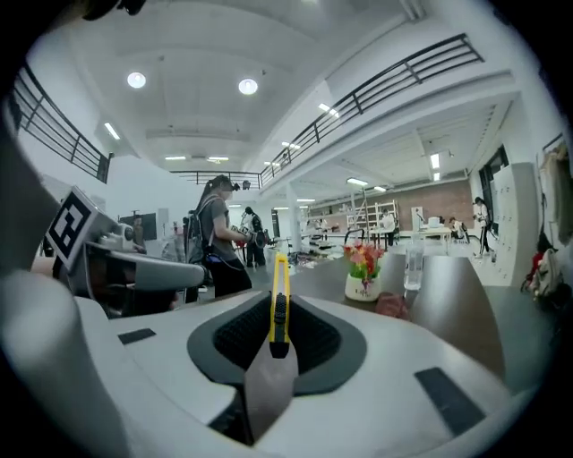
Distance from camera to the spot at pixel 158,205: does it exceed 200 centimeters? yes
